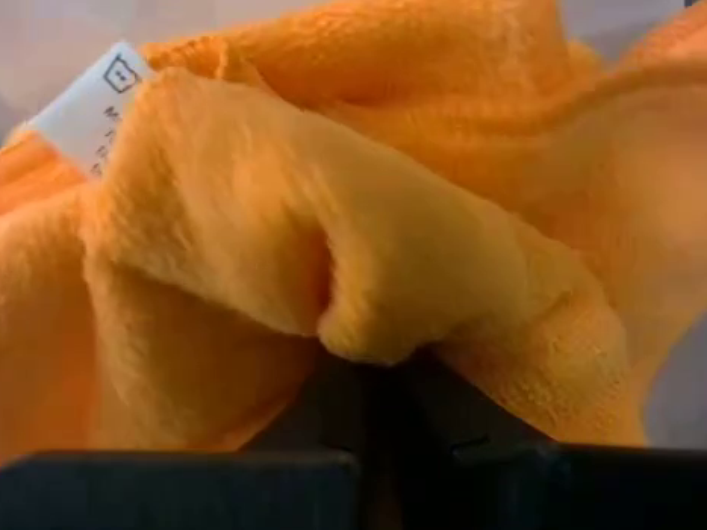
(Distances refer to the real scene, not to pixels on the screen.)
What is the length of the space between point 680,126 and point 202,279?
0.11 metres

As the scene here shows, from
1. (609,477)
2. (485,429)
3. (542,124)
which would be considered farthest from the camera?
(542,124)

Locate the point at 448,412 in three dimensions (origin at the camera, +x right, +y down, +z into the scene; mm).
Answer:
(13, 21, 69)

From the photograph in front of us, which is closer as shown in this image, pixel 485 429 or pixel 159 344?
pixel 485 429

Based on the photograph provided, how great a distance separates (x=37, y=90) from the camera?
0.14 meters

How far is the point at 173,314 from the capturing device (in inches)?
3.41

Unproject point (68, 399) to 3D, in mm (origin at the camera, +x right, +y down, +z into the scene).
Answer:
(-56, 26, 93)

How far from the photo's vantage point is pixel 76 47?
143mm

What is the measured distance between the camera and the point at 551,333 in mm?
93

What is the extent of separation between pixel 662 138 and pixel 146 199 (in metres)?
0.11

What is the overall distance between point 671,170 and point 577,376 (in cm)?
5.6

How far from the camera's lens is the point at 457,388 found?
0.08m

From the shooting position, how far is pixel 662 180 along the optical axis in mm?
114

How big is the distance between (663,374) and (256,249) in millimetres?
164

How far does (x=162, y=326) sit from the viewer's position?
8.6cm

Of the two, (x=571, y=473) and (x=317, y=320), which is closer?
(x=571, y=473)

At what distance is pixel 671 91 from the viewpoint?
0.11 m

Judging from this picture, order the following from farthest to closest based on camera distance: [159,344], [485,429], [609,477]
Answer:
[159,344], [485,429], [609,477]

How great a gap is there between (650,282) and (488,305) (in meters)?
0.05

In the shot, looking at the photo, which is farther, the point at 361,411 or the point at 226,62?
the point at 226,62

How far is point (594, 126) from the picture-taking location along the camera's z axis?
0.11m

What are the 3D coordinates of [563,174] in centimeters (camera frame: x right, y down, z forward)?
(4.7, -2.0, 11.2)

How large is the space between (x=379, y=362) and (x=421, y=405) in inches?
0.67
